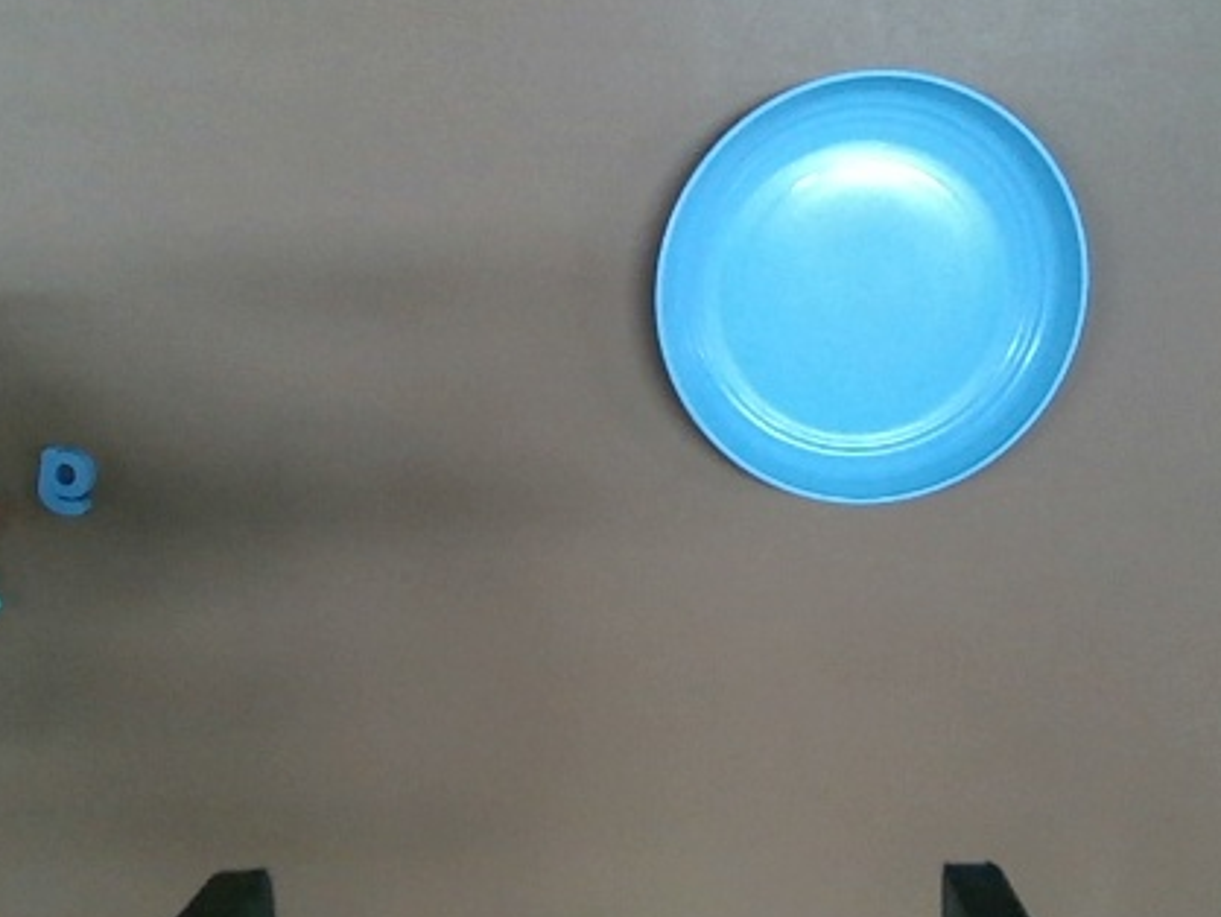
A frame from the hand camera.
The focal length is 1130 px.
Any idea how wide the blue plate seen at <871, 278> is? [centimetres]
19.5 centimetres
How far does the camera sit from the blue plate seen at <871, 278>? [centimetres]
53.2 centimetres
